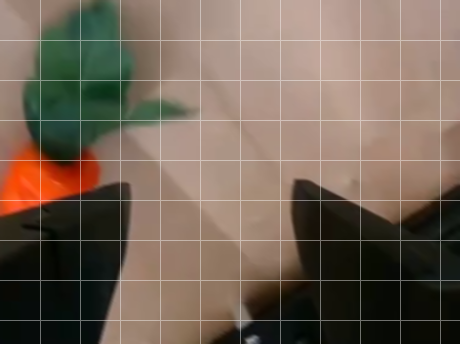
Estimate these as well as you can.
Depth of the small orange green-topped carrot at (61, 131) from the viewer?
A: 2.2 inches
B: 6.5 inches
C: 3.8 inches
B

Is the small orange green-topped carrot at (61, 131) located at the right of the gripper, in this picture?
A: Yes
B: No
B

